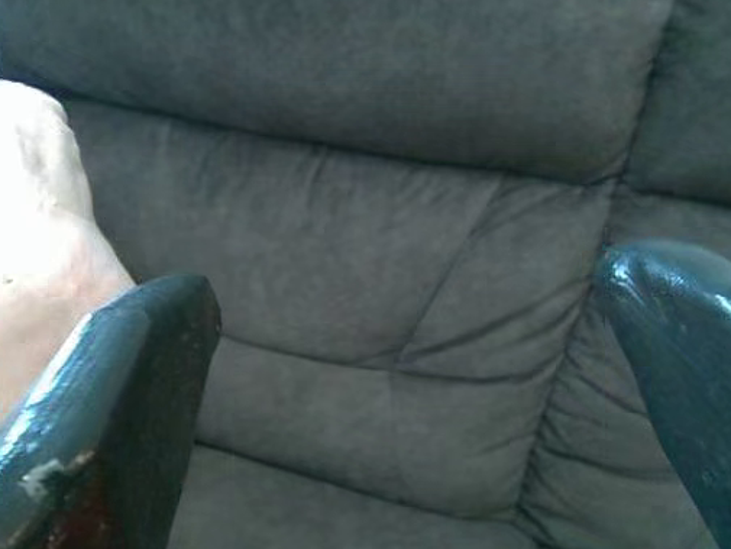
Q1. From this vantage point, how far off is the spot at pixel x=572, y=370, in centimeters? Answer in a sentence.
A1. The spot at pixel x=572, y=370 appears at a camera distance of 50.6 centimeters.

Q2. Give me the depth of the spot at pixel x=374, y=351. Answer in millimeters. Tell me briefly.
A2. The depth of the spot at pixel x=374, y=351 is 518 millimeters.

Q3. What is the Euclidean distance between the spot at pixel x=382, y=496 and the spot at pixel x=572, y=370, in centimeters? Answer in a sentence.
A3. A string stretched from the spot at pixel x=382, y=496 to the spot at pixel x=572, y=370 would measure 20.3 centimeters.

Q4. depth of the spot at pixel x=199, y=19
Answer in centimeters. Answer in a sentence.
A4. The distance between the lens and the spot at pixel x=199, y=19 is 48.8 centimeters.

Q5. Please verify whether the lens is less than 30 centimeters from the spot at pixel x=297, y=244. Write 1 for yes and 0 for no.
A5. 0

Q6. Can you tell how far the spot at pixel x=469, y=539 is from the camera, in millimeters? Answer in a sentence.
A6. From where the picture was taken, the spot at pixel x=469, y=539 is about 518 millimeters away.

